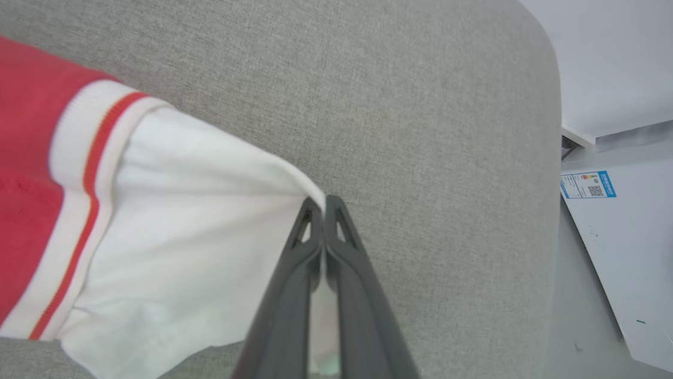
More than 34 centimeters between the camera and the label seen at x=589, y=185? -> Yes
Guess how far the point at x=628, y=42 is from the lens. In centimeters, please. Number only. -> 48.2
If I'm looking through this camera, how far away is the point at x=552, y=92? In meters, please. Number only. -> 0.287
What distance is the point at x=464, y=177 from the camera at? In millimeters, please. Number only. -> 213
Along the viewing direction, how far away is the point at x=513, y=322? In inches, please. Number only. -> 8.9
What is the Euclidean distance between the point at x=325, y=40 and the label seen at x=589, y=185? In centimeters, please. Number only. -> 82.8
